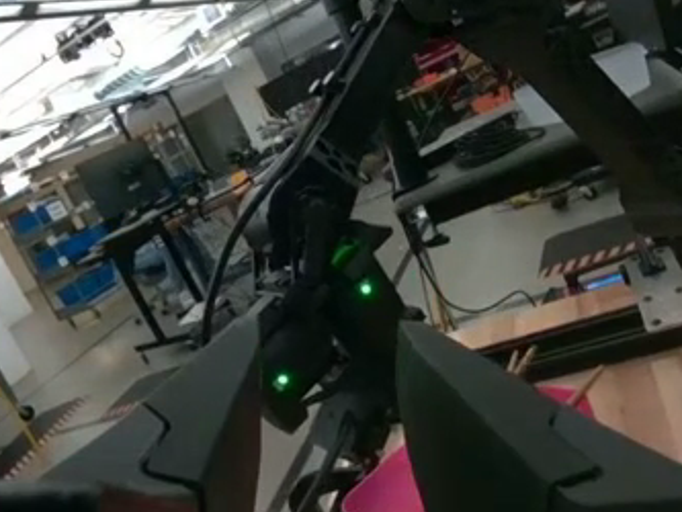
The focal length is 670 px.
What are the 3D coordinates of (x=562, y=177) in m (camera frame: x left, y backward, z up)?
(-0.325, -1.021, 0.118)

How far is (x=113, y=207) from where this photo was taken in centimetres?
441.7

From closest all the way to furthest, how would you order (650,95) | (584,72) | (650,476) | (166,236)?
(650,476) < (584,72) < (650,95) < (166,236)

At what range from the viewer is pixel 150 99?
5.348 m

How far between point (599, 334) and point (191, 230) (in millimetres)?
4609

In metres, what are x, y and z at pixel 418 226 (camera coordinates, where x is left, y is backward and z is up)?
(-0.130, -1.162, 0.052)

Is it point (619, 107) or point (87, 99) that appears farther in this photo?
point (87, 99)

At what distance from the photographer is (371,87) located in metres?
0.462

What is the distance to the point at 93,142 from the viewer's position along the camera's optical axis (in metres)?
5.386

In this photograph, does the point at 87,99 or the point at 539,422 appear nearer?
the point at 539,422

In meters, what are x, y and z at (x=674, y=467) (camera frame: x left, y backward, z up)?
(-0.031, -0.066, -0.020)

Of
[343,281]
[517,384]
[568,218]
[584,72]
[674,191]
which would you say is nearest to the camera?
[517,384]

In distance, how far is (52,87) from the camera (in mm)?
5212

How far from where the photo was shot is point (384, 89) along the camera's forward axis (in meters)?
0.467

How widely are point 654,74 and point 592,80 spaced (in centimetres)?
58.2

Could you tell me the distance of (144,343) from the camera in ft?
16.419

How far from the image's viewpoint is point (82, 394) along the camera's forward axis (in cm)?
455.4

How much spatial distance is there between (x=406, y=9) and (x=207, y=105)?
5.188 metres

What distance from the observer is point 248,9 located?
533.8cm

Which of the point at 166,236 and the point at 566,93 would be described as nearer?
the point at 566,93

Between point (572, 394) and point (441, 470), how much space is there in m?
0.498

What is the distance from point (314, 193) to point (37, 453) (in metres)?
4.043

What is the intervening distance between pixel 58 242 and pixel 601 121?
17.852 ft
